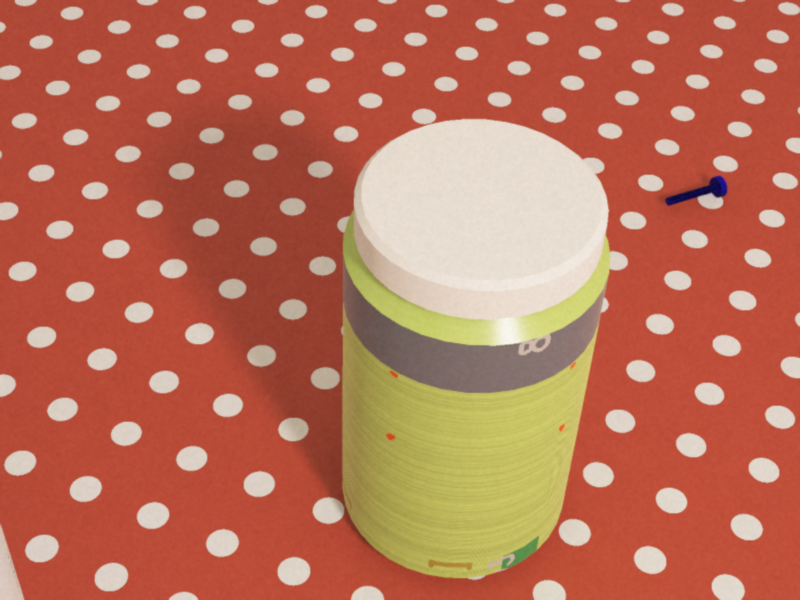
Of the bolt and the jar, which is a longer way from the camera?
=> the bolt
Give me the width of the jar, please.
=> 7.5 centimeters
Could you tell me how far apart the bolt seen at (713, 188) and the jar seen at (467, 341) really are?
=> 26.2 centimeters
